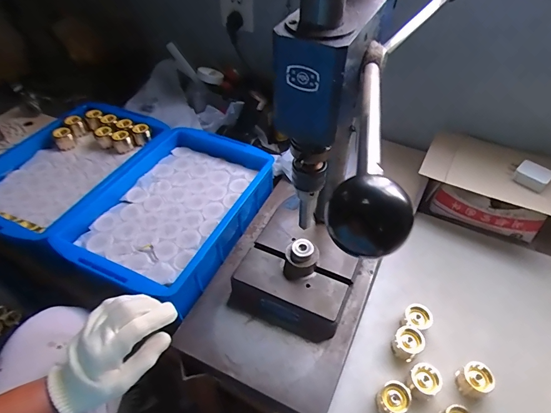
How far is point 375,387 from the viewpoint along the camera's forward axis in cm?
50.8

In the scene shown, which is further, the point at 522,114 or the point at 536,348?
the point at 522,114

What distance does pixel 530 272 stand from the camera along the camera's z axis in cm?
65.1

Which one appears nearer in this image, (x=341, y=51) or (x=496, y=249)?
(x=341, y=51)

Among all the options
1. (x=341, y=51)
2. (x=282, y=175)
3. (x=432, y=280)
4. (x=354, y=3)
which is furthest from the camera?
(x=282, y=175)

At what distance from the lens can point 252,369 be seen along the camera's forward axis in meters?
0.508

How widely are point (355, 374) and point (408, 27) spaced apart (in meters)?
0.462

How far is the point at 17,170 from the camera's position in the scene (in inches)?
27.76

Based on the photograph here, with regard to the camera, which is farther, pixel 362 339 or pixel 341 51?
pixel 362 339

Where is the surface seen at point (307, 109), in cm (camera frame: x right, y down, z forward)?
(3.0, -9.1, 33.1)

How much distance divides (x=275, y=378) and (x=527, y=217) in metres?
0.538

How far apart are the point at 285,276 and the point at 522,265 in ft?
1.542

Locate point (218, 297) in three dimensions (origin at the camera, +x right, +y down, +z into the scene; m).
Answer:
(-0.092, 0.149, 0.584)

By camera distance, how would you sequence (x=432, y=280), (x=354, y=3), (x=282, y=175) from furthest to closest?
(x=282, y=175) → (x=432, y=280) → (x=354, y=3)

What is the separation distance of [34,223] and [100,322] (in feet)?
1.031

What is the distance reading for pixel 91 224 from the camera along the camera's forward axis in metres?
0.617

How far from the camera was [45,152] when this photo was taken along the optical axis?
74.3 centimetres

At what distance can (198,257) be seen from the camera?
0.546 meters

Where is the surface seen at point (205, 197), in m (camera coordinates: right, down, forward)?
(-0.131, -0.017, 0.675)

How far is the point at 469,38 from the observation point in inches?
25.86

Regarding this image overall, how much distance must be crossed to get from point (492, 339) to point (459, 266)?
0.143 meters

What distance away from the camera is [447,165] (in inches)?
27.10

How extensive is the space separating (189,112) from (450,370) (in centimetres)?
77.9
